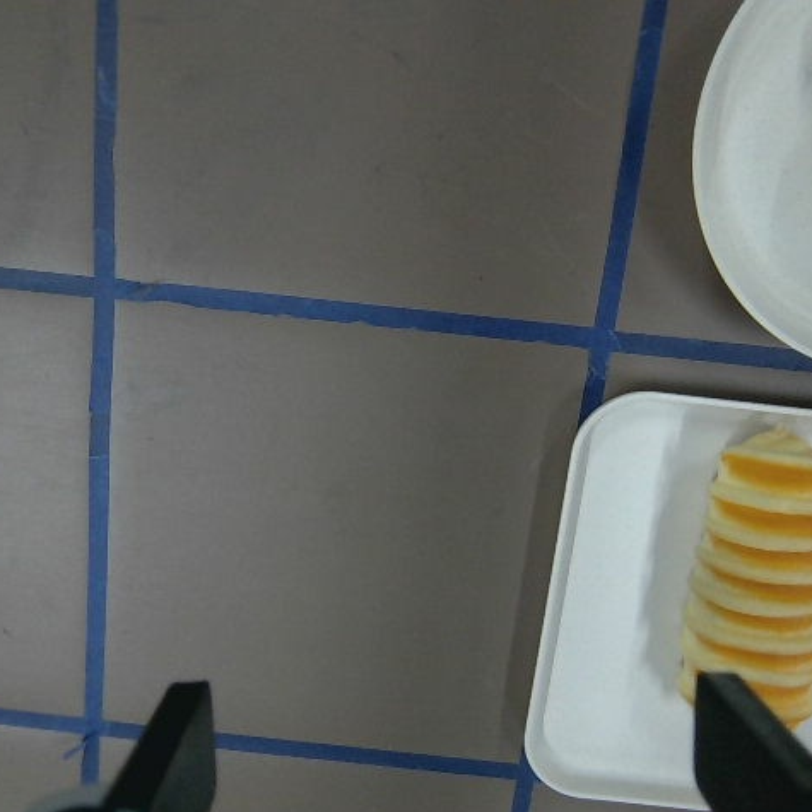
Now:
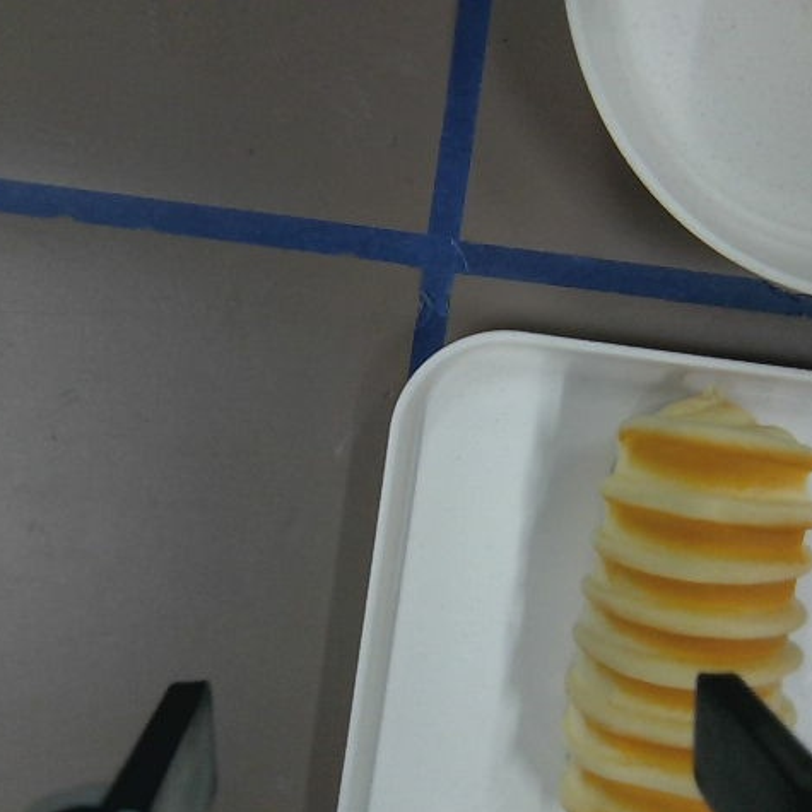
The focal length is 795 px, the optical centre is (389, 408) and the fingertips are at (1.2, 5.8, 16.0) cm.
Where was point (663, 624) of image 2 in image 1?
[750, 577]
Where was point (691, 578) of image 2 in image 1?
[768, 548]
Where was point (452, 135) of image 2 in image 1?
[611, 264]
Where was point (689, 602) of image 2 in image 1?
[767, 563]
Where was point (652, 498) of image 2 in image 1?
[744, 499]
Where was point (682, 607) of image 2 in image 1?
[763, 566]
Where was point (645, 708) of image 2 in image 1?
[738, 629]
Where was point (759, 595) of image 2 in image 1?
out of view
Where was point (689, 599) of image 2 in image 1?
[767, 561]
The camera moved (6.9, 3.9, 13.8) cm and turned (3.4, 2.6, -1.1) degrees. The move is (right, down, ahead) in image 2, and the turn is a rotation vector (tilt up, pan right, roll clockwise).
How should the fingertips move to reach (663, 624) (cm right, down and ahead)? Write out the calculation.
Same point in image 1: (750, 577)
Lens distortion: small
With the camera's turn undone = (750, 577) rotated by (-3.4, -2.6, 1.1) degrees = (709, 630)
Disparity in x = 709 − 663 = 46 px
Pixels from centre = 709 − 389 = 320 px
Depth = (focal length × move right − pixels from centre × move ahead) / disparity = (795 × 6.9 − 320 × 13.8) / 46 = (5485.5 − 4416) / 46 = 1069.5 / 46 = 23.2 cm
Right of the camera = (x − centre x) × depth / focal length = (663 − 389) × 23.2 / 795 = 8.0 cm
Down from the camera = (y − centre y) × depth / focal length = (624 − 408) × 23.2 / 795 = 6.3 cm
From the fingertips = (right, down, depth) − fingertips = (8.0, 6.3, 23.2) − (1.2, 5.8, 16.0) = (6.8, 0.5, 7.2) cm
Is that point where the fingertips would close? no
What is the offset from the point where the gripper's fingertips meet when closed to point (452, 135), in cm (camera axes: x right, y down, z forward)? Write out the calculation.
Same point in image 1: (611, 264)
Lens distortion: small
With the camera's turn undone = (611, 264) rotated by (-3.4, -2.6, 1.1) degrees = (573, 317)
Disparity in y = 317 − 135 = 182 px
Pixels from centre = 317 − 408 = -91 px
Depth = (focal length × move down − pixels from centre × move ahead) / disparity = (795 × 3.9 − (-91) × 13.8) / 182 = (3100.5 − (-1255.8)) / 182 = 4356.3 / 182 = 23.9 cm
Right of the camera = (x − centre x) × depth / focal length = (452 − 389) × 23.9 / 795 = 1.9 cm
Down from the camera = (y − centre y) × depth / focal length = (135 − 408) × 23.9 / 795 = -8.2 cm
From the fingertips = (right, down, depth) − fingertips = (1.9, -8.2, 23.9) − (1.2, 5.8, 16.0) = (0.7, -14.0, 7.9) cm
Is that point where the fingertips would close? no
